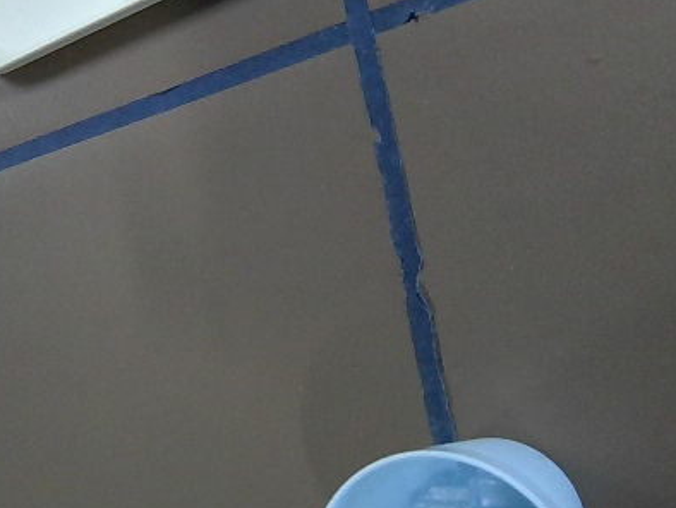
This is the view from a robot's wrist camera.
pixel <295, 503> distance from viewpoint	32.1 cm
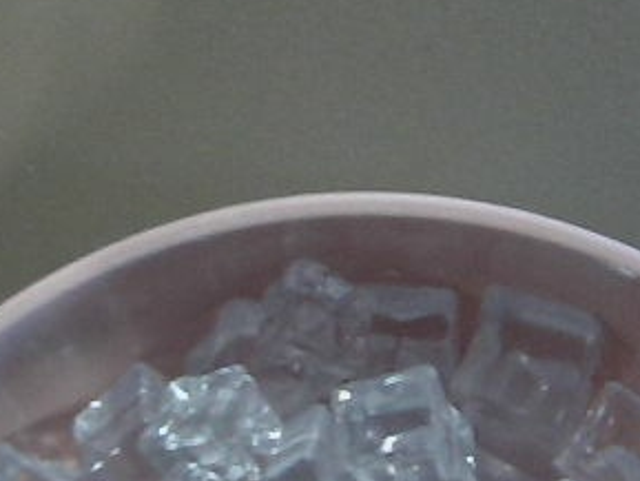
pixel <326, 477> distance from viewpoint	20.3 cm
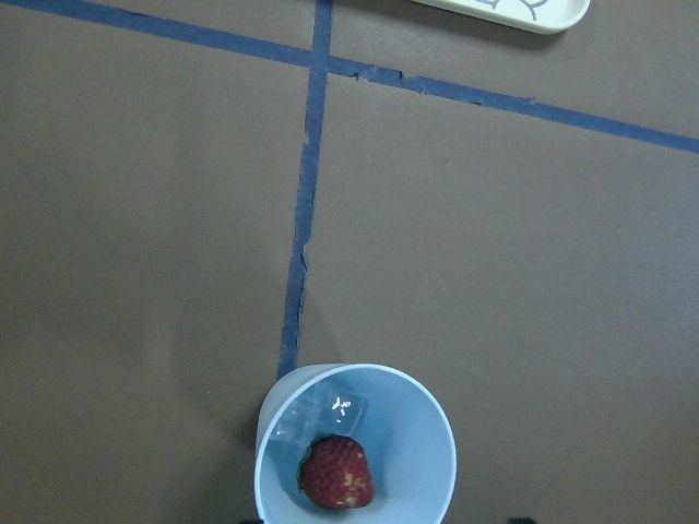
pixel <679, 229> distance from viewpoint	34.2 cm
